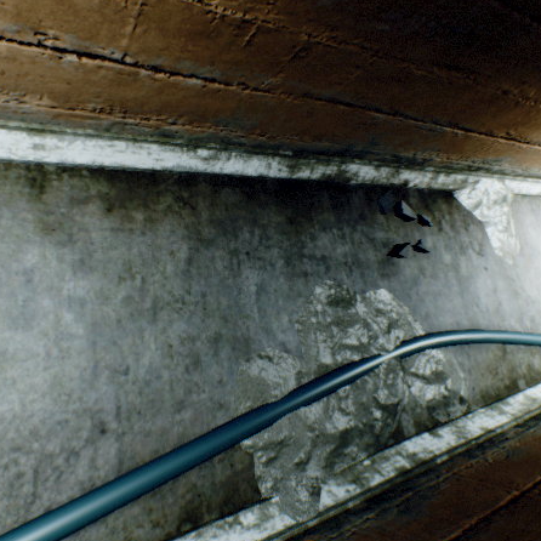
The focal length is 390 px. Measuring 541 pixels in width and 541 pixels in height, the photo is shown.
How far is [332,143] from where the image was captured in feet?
6.85

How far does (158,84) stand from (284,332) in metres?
1.31

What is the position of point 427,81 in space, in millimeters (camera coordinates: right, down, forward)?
(667, -811, 1641)

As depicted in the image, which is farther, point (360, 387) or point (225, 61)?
point (360, 387)

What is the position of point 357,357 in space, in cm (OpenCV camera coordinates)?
(46, 45, 219)

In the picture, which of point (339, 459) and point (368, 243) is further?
point (368, 243)

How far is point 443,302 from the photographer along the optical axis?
9.18 feet

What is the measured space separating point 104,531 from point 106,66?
162 centimetres

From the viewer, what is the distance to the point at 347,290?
90.9 inches

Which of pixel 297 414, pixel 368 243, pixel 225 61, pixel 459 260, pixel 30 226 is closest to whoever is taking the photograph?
pixel 225 61

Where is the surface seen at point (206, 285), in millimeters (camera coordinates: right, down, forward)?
(-309, 65, 1852)

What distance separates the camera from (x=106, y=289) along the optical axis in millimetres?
1596

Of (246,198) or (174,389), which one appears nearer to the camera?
(174,389)

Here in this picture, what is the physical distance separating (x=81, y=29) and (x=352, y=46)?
34.9 inches

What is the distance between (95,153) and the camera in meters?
1.59

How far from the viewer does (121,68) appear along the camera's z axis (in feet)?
3.90

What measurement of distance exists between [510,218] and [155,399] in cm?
326

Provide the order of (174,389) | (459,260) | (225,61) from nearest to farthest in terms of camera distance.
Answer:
(225,61), (174,389), (459,260)

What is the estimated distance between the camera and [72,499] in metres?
1.41

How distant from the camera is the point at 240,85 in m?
1.41

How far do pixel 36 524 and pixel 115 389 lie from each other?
0.46 m

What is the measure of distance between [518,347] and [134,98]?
3.20 m

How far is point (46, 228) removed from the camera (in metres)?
1.51
